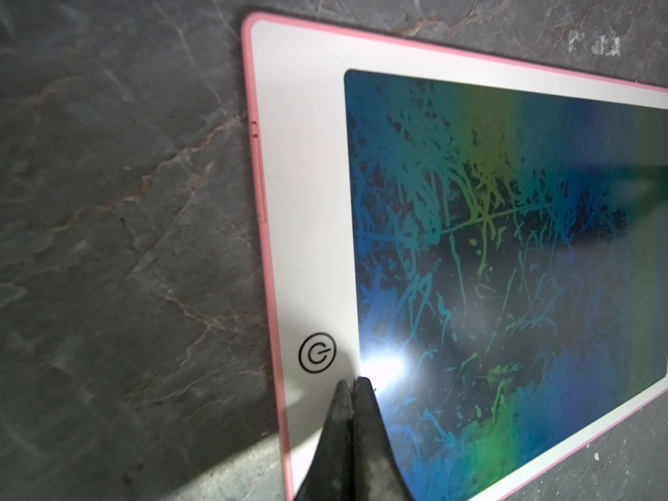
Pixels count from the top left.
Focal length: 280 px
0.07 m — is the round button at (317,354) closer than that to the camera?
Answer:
nope
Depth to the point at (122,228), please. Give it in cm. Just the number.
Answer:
7.5
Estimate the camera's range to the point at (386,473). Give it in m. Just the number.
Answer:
0.061
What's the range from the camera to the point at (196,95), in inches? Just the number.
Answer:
3.0
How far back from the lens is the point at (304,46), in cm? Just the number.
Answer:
8.1
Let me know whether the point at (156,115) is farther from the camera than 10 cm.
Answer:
nope
